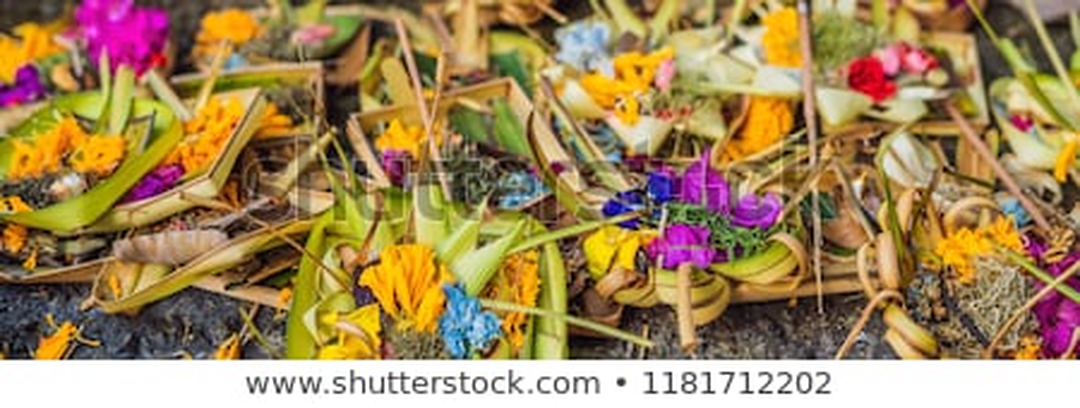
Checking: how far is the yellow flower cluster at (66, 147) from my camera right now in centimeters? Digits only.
152
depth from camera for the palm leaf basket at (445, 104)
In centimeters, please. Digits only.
156
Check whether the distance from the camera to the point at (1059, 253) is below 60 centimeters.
Nope.
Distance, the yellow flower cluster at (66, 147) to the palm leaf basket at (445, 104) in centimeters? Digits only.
25
